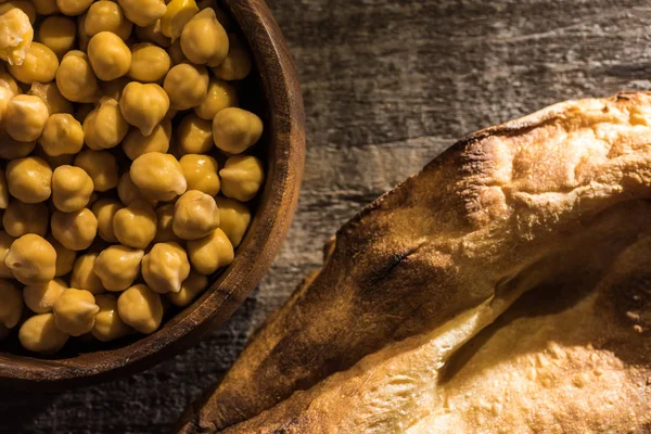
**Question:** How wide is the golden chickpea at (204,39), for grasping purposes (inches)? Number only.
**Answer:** 0.4

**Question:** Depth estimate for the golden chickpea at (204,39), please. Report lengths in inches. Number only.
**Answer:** 9.4

